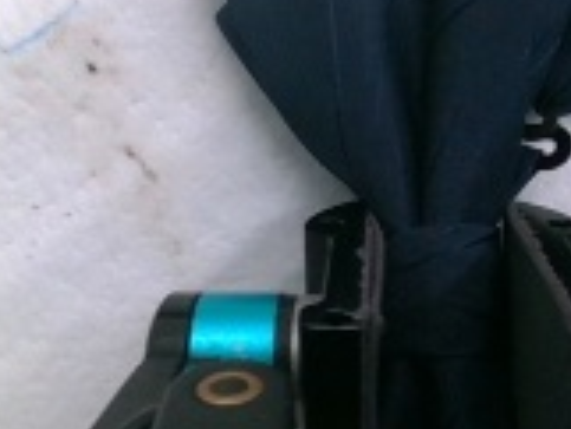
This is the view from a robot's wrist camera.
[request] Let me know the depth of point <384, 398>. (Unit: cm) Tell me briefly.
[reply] The depth is 8.7 centimeters.
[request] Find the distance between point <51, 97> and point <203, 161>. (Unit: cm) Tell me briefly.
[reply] 2.3 centimeters or so.
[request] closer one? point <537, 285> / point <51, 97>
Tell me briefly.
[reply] Point <537, 285> sits closer.
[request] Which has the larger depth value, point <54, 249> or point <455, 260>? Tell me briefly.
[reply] Looks like point <54, 249>.
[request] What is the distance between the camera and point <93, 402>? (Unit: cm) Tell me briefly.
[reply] It's 10.7 centimeters away.
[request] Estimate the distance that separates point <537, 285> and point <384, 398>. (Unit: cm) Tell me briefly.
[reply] The distance is about 2.2 centimeters.
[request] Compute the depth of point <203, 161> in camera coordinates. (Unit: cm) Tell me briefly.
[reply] 10.9 centimeters.
